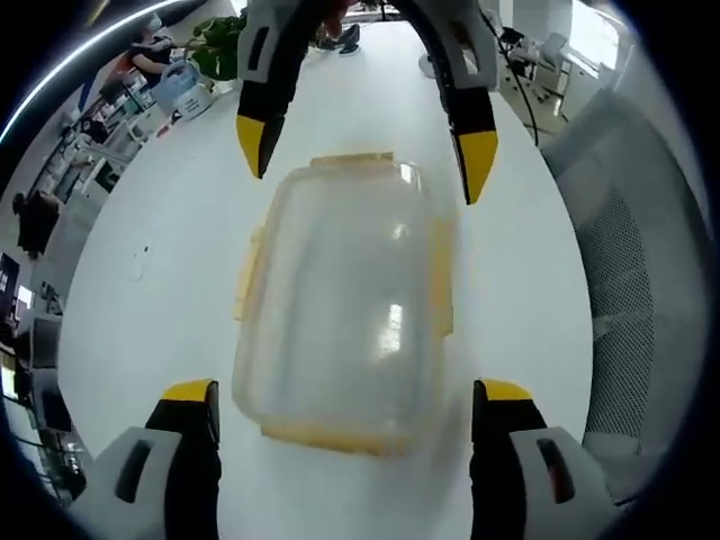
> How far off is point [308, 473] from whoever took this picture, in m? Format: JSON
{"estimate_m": 0.140}
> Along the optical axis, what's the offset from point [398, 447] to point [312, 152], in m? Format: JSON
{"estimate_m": 0.138}
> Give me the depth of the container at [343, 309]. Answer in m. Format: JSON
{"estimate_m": 0.190}
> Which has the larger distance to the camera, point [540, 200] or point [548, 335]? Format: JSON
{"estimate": "point [540, 200]"}
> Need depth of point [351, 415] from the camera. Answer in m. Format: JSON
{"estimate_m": 0.157}
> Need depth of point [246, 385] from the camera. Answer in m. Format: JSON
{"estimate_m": 0.177}
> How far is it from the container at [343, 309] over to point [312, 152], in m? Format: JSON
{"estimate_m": 0.212}
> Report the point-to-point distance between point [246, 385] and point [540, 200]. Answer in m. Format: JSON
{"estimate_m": 0.358}
